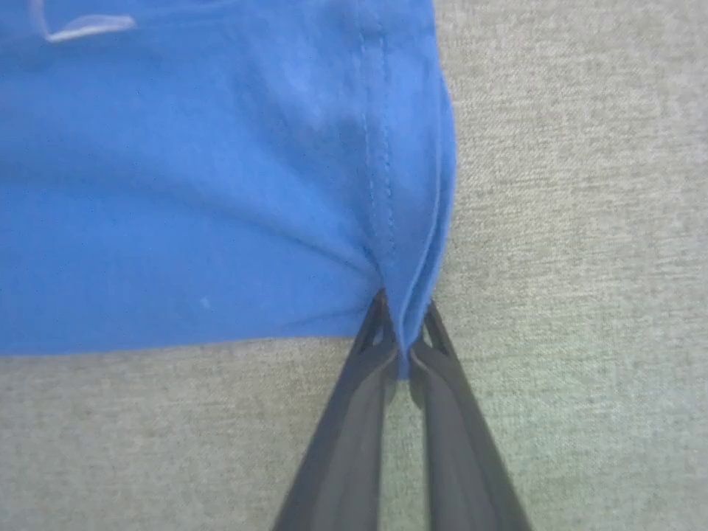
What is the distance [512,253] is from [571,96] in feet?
0.147

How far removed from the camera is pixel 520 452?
0.312ft

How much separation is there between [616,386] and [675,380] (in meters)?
0.017

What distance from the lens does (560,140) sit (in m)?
0.091

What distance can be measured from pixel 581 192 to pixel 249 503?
12.7 centimetres

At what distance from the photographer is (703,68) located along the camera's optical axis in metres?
0.086

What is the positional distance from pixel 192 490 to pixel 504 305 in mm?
103

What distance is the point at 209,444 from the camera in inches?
4.19

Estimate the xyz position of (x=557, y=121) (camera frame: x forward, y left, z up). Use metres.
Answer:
(0.091, -0.054, 0.038)

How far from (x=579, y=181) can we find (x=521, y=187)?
0.049ft

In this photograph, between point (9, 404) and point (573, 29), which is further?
point (9, 404)

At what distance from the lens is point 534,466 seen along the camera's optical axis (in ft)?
0.310

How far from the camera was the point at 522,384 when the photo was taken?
0.310 feet

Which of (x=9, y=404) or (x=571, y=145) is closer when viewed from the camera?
(x=571, y=145)

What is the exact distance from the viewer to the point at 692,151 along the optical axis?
8.6cm

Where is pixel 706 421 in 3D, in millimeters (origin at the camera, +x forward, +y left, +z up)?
(88, -97, -43)

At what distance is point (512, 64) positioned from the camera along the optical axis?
0.092 meters

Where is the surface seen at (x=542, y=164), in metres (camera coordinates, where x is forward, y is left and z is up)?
(0.092, -0.050, 0.027)

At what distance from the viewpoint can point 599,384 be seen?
9.2 centimetres

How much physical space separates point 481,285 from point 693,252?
2.32 inches

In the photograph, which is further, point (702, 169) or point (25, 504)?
point (25, 504)
